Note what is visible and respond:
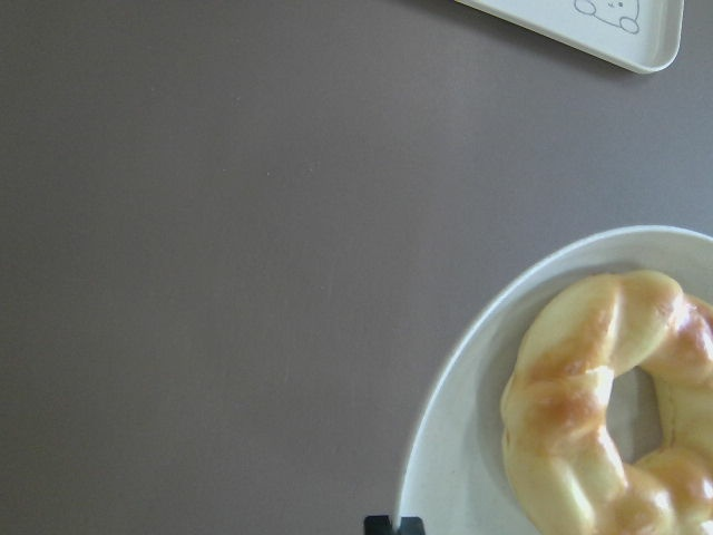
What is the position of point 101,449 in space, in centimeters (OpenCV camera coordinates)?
(-13.7, 9.6, 27.8)

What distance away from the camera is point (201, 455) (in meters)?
0.291

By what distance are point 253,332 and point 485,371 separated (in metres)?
0.157

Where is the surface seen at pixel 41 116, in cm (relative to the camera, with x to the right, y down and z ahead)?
(-17.4, -8.5, 28.5)

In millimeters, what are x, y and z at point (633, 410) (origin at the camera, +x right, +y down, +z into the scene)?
(107, 54, 201)

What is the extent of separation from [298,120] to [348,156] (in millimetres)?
38

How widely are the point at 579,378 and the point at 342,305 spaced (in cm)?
17.2

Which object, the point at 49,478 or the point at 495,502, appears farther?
the point at 49,478

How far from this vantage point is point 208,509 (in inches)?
11.39

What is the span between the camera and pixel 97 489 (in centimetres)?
27.6

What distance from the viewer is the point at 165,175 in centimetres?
30.0

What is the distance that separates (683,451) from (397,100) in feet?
0.833

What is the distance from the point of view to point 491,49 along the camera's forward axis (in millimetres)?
367

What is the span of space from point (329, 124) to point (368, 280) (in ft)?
0.335

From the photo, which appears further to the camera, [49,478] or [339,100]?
[339,100]

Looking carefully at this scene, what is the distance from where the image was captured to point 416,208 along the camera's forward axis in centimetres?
34.0

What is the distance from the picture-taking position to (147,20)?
305 millimetres

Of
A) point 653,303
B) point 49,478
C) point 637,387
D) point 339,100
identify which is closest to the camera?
point 653,303

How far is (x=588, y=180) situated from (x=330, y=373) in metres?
0.235

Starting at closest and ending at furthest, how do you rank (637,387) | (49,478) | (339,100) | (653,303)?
(653,303), (637,387), (49,478), (339,100)

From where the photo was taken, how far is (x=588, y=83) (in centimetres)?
38.7

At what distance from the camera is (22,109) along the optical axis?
0.929ft

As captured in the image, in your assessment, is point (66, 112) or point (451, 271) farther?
point (451, 271)
